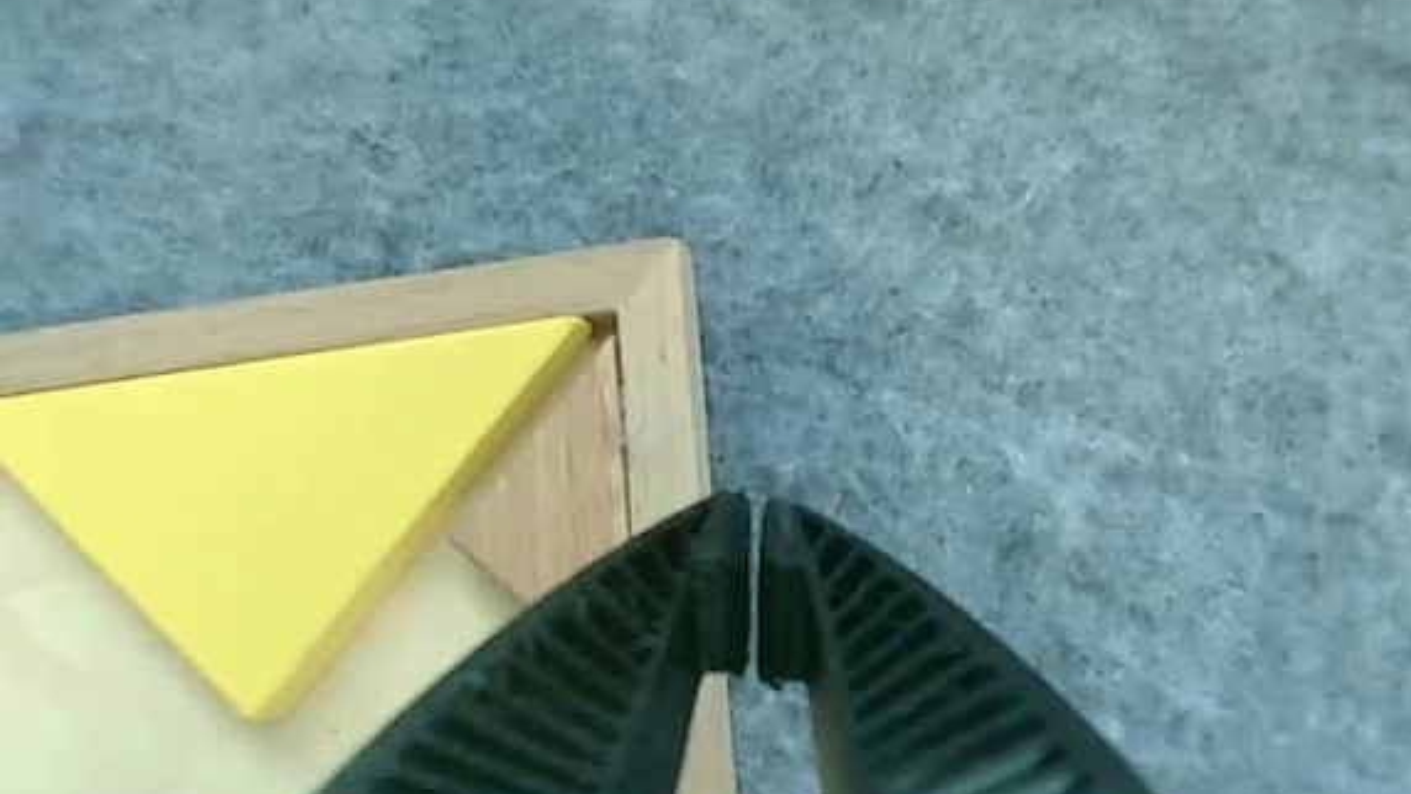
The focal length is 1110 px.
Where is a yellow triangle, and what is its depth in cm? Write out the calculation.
Location: (255, 499)
Endpoints: (289, 358), (332, 656)
Span in pixels = √((332 - 289)² + (656 - 358)²) = 301 px
Real span ≈ 4.1 cm
Distance = focal length × real span / span in pixels = 1110 × 4.1 / 301 = 15.1 cm
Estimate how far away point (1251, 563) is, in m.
0.141
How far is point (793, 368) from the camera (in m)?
0.155
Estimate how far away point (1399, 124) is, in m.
0.150
